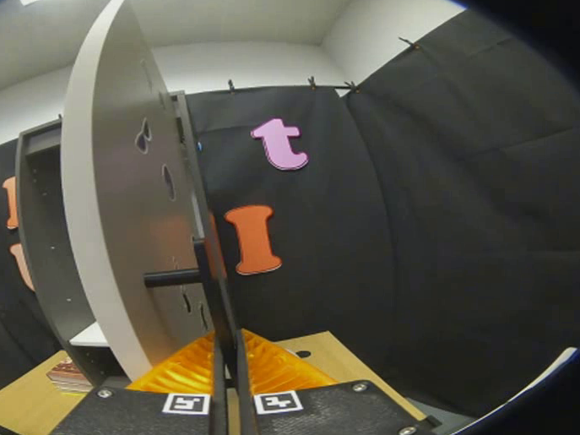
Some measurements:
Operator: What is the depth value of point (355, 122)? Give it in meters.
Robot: ~1.079 m
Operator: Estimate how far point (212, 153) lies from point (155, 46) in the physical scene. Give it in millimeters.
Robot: ~1241 mm
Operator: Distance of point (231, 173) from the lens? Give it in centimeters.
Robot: ~88.0 cm
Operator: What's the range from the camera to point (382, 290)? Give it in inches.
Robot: ~38.5 in
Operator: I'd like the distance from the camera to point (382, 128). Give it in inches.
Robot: ~39.4 in
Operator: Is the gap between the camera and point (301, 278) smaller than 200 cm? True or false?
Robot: True
